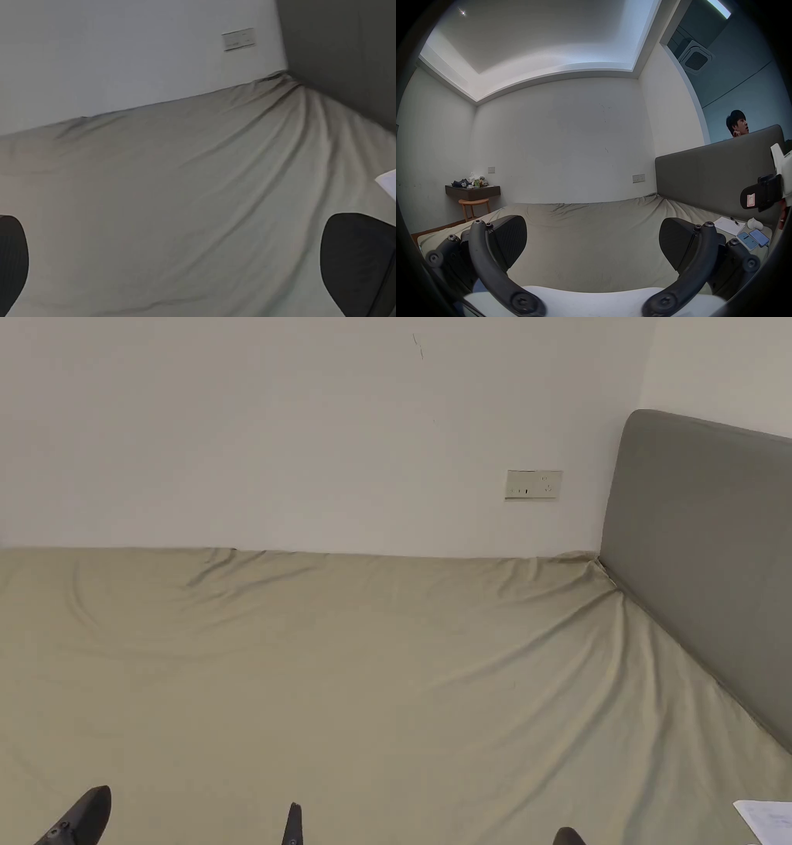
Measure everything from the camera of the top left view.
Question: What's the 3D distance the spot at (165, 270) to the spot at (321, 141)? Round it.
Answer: 55 cm

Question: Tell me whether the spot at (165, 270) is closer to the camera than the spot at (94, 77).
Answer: yes

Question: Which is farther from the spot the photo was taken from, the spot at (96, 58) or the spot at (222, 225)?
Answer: the spot at (96, 58)

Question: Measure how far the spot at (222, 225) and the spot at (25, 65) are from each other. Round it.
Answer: 150 cm

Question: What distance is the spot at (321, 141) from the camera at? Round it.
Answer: 73 cm

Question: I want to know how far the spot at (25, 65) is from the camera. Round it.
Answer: 130 cm

